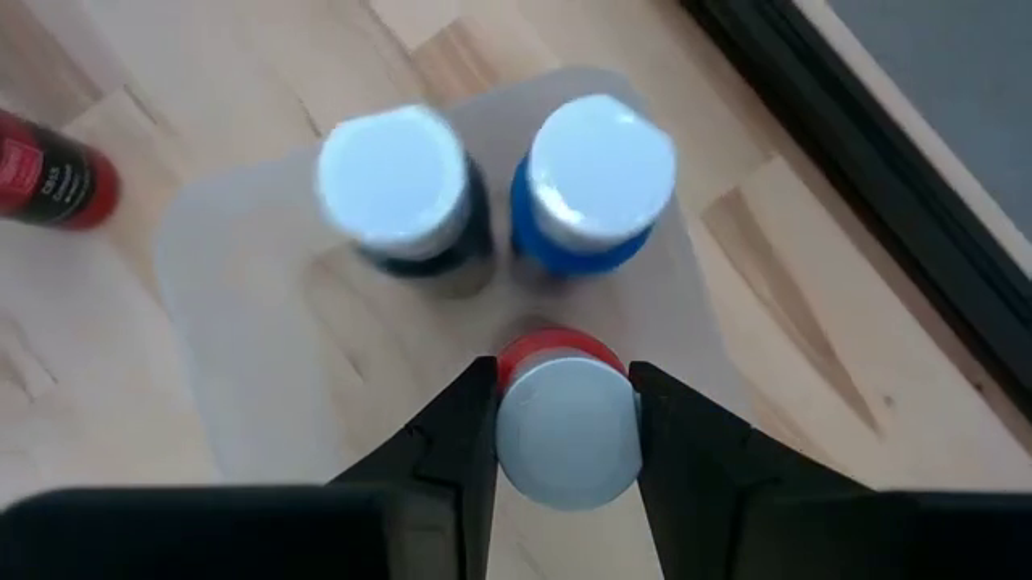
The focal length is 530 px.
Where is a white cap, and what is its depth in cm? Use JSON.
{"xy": [392, 195], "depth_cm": 9.3}
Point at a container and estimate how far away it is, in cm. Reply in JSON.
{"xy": [597, 171], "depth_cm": 9.3}
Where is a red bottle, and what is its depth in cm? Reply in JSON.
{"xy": [58, 178], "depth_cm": 16.9}
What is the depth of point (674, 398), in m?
0.085
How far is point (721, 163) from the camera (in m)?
0.200
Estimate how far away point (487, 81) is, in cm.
20.1
